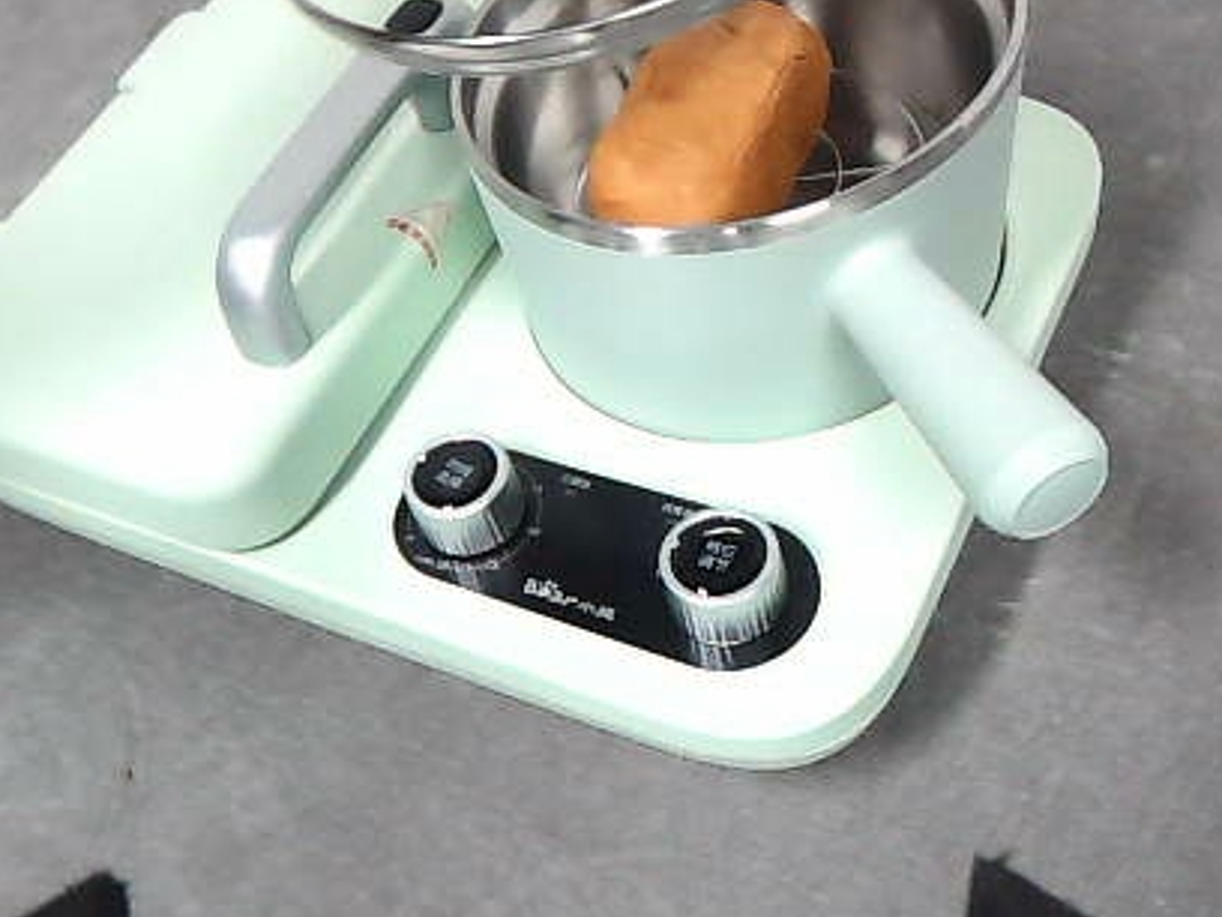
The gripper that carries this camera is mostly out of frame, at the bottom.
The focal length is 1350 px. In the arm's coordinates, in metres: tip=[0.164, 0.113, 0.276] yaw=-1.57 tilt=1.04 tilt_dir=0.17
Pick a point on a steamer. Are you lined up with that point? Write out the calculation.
Steamer: pixel (759, 235)
Going straight down, the gripper lands: below the picture
Error right in the picture ≈ 0.023 m
Error up in the picture ≈ 0.222 m
Picture right, in the arm's axes = (cos(yaw), sin(yaw)) = (cos(-1.57), sin(-1.57)) = (0.001, -1.000)
Picture up, in the arm's axes = (-sin(yaw), cos(yaw)) = (1.000, 0.001)
Move = error right × picture right + error up × picture up = 0.023 × (0.001, -1.000) + 0.222 × (1.000, 0.001) = (0.222, -0.023) m
Goal = tip + move = (0.164, 0.113) + (0.222, -0.023) = (0.386, 0.090) m
Distance to move = √(0.222² + (-0.023)²) = 0.223 m
Lined up (within 0.02 m)? 0.223 ≥ 0.02, so no
